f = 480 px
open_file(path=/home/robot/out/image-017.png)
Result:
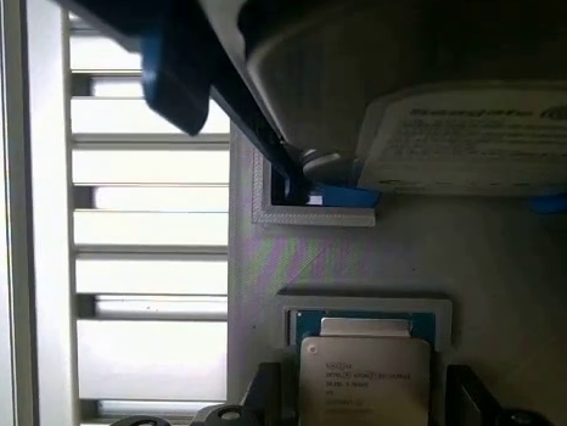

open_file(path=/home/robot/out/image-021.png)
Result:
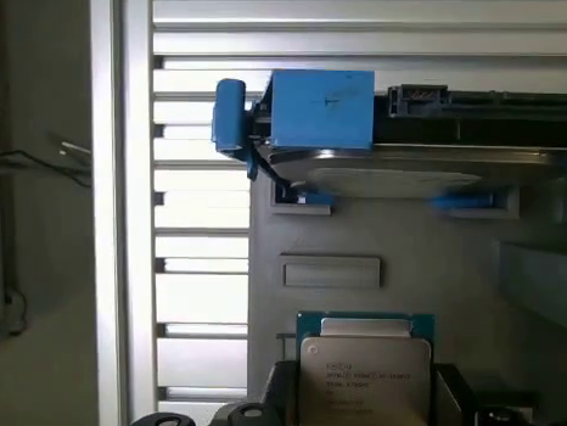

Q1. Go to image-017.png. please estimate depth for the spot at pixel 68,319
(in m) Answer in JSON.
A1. {"value_m": 0.182}

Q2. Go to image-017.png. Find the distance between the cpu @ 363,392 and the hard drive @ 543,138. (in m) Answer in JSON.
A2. {"value_m": 0.111}

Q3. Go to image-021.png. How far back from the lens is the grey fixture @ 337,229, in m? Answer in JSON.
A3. {"value_m": 0.274}

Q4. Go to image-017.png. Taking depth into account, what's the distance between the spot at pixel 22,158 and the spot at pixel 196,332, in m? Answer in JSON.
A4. {"value_m": 0.091}

